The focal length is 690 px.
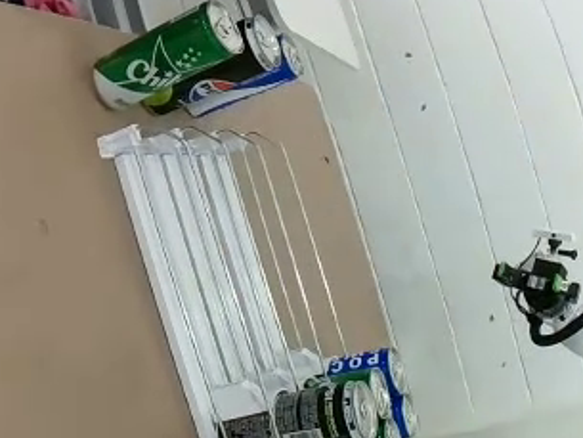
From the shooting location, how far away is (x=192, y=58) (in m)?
0.556

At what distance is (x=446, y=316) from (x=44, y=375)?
1.414 metres

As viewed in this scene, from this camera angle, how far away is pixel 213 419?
1.949 ft

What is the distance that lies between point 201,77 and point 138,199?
0.423 ft

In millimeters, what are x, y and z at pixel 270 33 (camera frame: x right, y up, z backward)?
(-20, 178, -647)

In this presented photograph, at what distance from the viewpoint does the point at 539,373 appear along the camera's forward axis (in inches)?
64.93

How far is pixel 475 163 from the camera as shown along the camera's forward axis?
1659 mm

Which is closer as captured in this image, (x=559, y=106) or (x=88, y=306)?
(x=88, y=306)

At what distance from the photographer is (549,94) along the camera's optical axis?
1.574m

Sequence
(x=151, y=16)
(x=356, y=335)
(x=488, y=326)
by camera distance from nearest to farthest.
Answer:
1. (x=356, y=335)
2. (x=488, y=326)
3. (x=151, y=16)

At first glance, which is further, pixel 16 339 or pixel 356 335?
pixel 356 335

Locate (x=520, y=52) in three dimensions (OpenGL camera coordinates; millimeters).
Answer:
(548, 412, -1586)

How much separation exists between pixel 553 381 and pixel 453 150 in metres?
0.637

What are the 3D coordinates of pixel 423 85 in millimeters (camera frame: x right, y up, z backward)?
(324, 336, -1682)

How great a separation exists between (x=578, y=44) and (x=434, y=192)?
0.512m

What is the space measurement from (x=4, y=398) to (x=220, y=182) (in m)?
0.407

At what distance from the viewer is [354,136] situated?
176.0cm

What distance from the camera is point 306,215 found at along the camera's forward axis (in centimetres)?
99.7

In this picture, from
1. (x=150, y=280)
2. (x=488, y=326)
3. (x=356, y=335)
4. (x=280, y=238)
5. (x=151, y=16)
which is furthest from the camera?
(x=151, y=16)

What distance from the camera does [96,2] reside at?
203.8 cm

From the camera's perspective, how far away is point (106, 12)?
6.729 feet

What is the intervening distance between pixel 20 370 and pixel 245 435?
22.8 centimetres

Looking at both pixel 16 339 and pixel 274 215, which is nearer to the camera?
pixel 16 339
